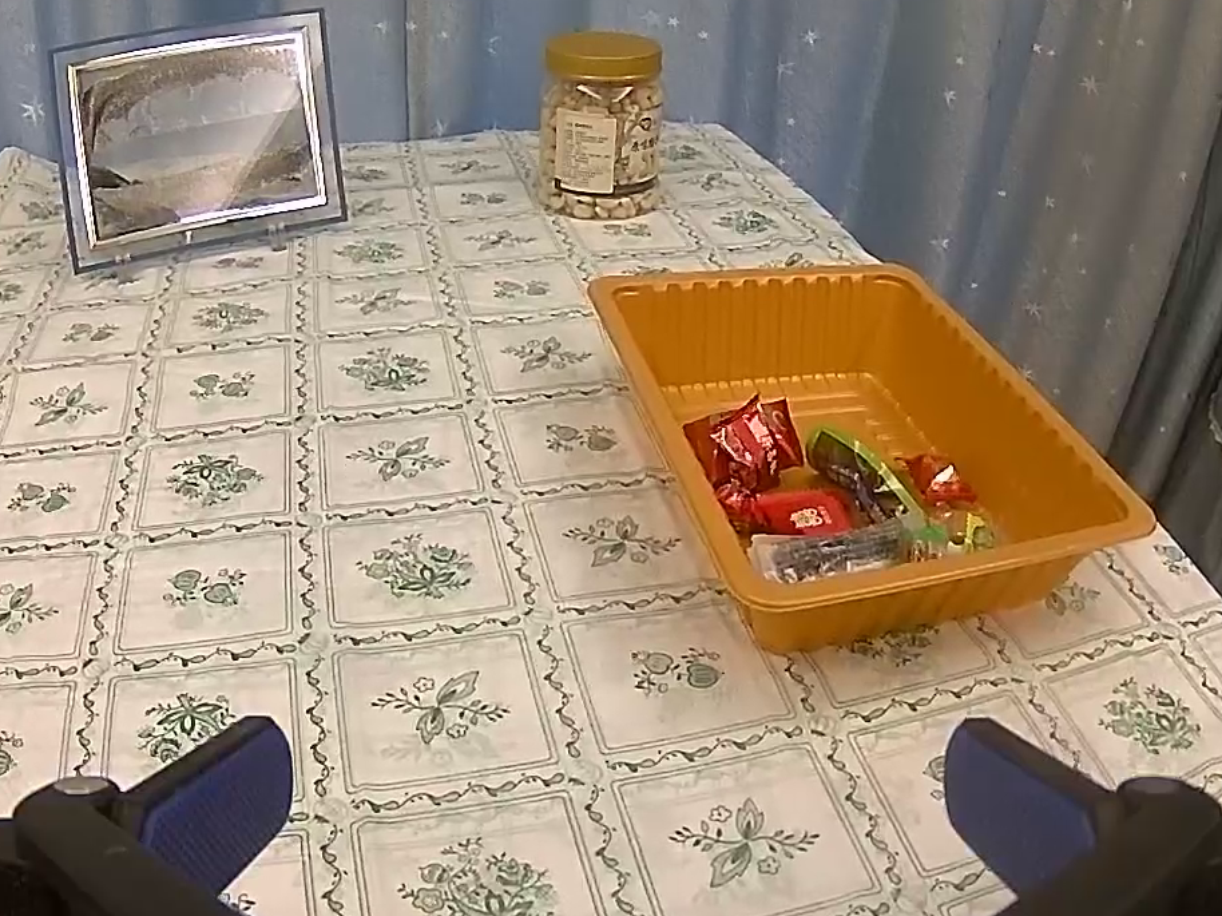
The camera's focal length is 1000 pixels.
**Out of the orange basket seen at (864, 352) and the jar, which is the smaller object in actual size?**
The jar.

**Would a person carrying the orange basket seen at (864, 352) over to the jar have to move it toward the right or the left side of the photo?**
Left.

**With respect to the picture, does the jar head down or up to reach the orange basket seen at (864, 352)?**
Down.

